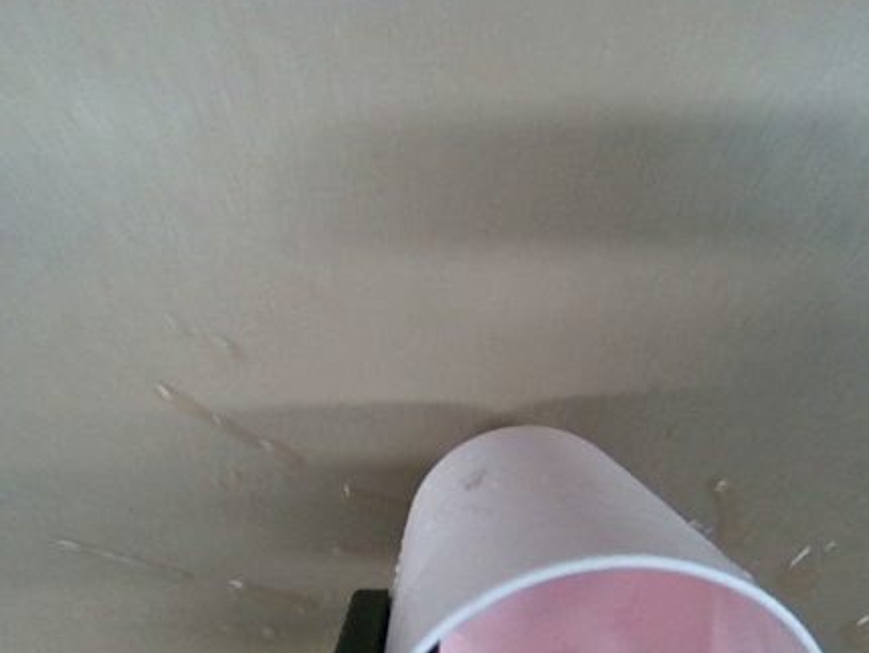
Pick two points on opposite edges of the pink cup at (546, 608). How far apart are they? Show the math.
Actual size ≈ 7.4 cm
Opposite edges: (395, 586), (819, 649)
Size in pixels = √((819 - 395)² + (649 - 586)²) = 429 px
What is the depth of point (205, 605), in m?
0.233
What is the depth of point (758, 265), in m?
0.210
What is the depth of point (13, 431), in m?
0.216
